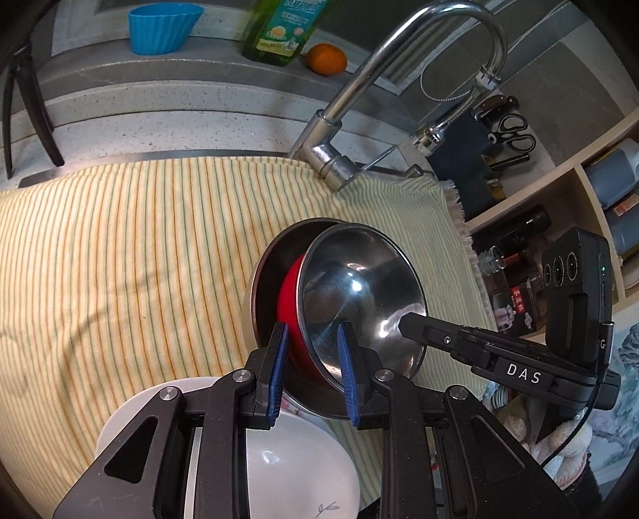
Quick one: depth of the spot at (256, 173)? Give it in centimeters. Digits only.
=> 25.5
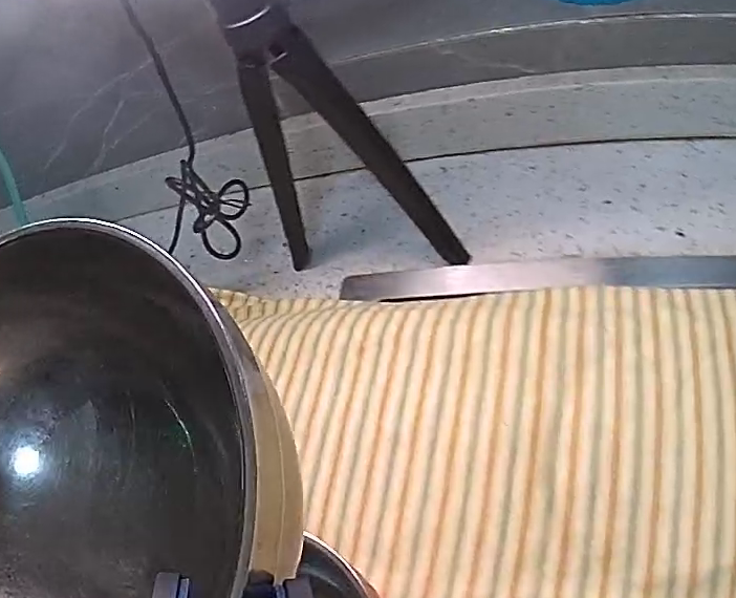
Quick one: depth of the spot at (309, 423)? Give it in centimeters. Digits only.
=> 31.7
